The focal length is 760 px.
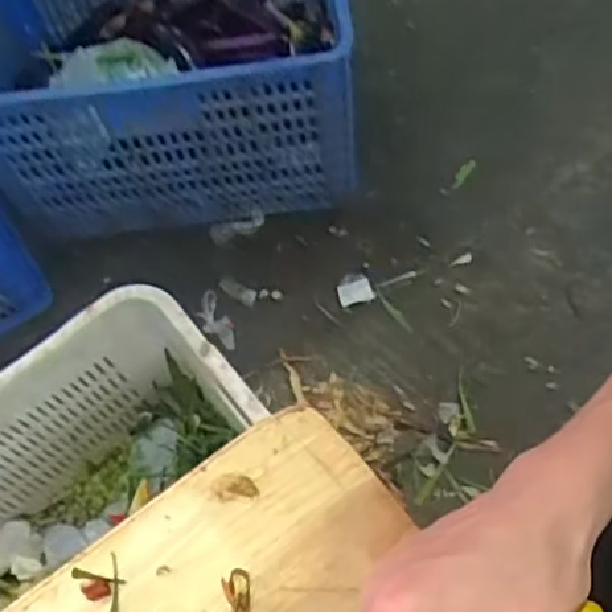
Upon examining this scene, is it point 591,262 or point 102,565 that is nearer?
point 102,565

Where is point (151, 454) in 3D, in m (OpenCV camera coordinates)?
(-0.210, 0.203, 1.032)

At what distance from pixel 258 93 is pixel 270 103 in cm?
3.1

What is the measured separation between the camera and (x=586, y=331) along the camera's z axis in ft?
3.94

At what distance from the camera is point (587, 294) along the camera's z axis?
1.23 meters

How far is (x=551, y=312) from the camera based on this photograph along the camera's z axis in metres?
1.22

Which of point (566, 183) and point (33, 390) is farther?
point (566, 183)

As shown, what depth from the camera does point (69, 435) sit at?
1129 mm

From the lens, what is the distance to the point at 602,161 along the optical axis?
140.0 centimetres

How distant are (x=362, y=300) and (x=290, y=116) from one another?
0.32 m

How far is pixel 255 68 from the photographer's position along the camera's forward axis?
109.1 centimetres

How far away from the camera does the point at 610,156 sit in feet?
4.56

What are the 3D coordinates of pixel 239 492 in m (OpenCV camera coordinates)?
(-0.036, 0.103, 0.414)

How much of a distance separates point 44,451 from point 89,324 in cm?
24.1

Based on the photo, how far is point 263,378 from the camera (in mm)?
1270

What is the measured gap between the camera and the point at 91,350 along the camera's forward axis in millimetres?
1036

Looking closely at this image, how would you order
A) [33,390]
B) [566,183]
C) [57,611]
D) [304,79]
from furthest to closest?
[566,183] > [304,79] > [33,390] > [57,611]

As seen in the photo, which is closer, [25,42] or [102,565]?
[102,565]

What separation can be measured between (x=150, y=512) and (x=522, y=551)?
0.21 m

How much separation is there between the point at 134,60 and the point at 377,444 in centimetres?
76.0

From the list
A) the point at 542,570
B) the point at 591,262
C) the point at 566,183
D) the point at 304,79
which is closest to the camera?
the point at 542,570

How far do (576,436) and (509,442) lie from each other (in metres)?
0.89

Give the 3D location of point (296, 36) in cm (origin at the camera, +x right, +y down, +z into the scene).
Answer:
(-1.4, -47.1, 139.5)
